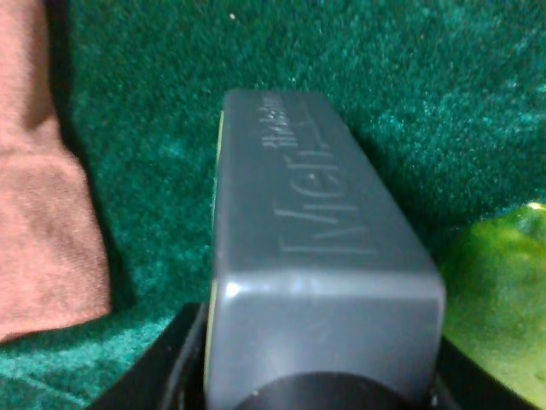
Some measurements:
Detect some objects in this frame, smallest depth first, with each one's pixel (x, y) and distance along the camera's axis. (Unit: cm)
green lime: [494, 272], 17.0 cm
pink cloth: [54, 274], 21.1 cm

